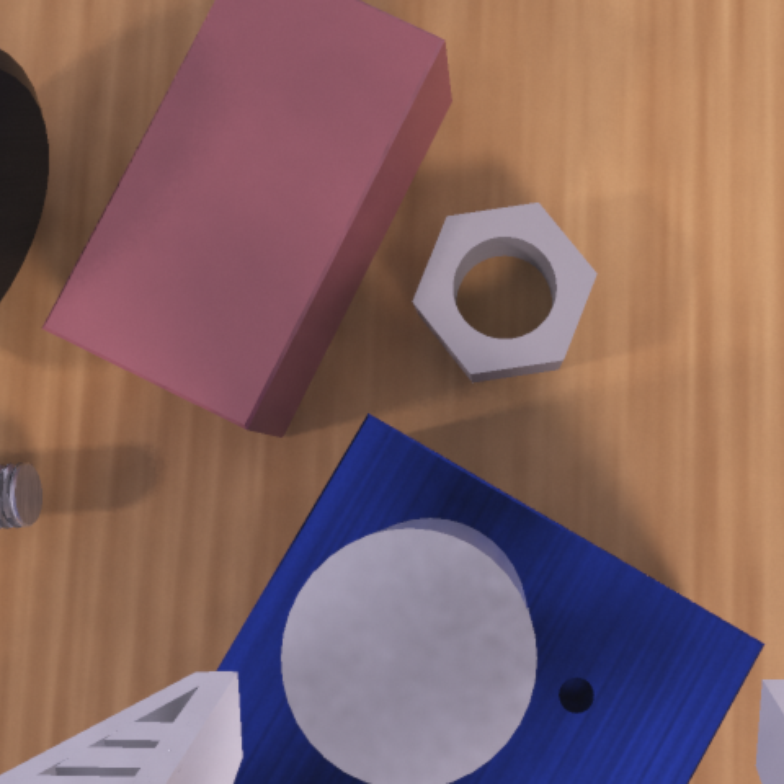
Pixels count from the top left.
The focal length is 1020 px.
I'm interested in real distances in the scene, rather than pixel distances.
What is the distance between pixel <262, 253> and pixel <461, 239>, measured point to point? 4.8 cm
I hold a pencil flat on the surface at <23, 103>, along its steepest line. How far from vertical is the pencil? 0°
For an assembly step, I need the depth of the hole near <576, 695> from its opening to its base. 1.1 cm
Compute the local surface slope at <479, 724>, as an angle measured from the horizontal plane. 0°
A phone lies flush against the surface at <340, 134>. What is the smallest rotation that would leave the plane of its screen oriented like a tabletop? 0°
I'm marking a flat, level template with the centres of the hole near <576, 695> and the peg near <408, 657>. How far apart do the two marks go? 2.9 cm
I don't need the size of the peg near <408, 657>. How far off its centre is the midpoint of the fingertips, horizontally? 1.2 cm
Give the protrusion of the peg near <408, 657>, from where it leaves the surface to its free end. 4.4 cm
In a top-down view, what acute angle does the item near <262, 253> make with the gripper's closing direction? 65°
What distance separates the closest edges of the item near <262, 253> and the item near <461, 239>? 1.5 cm
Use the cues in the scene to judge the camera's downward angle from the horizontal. 82°
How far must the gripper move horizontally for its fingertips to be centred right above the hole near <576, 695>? 1.7 cm
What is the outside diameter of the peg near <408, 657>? 3.5 cm
